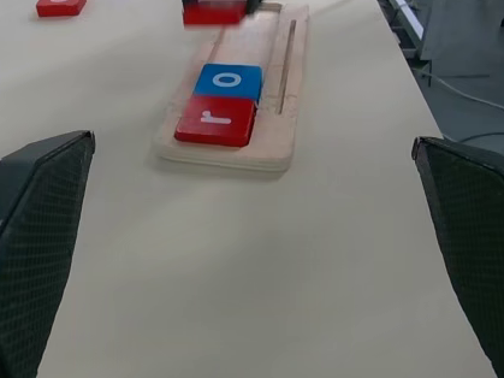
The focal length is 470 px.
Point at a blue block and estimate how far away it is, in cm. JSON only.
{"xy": [224, 81], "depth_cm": 22.6}
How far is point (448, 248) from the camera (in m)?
0.089
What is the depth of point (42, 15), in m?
0.331
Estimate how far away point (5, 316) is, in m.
0.062
